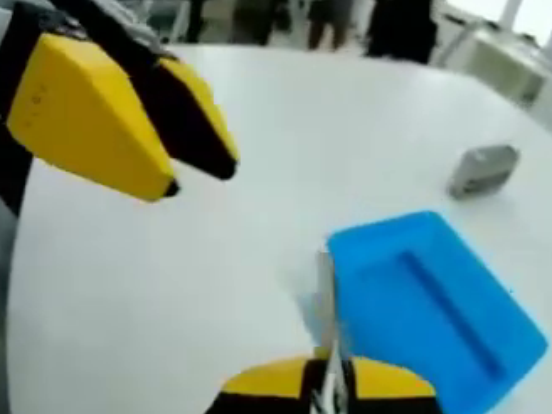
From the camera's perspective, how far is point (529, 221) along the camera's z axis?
42.4cm

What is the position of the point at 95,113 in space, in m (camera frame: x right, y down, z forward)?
(-0.042, -0.020, 0.073)

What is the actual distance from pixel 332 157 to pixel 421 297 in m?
0.220

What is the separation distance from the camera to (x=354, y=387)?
3.32 inches

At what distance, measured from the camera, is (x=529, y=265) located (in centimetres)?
35.3

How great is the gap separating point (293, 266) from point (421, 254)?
0.404 ft

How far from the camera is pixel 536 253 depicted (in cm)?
37.2

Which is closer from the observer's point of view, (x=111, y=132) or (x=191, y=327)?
(x=111, y=132)

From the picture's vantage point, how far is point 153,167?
7.8cm

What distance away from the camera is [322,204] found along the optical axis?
374mm

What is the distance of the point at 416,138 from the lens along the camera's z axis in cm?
54.1

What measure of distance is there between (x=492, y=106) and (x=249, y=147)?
0.753 m

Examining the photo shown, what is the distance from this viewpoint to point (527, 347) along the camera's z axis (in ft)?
0.705

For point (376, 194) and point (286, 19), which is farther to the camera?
point (286, 19)

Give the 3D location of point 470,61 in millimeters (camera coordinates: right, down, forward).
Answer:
(1894, -1438, 2932)

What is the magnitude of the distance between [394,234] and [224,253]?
0.490 ft

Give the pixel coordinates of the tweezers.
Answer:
[325, 335]

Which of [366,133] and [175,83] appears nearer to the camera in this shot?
[175,83]
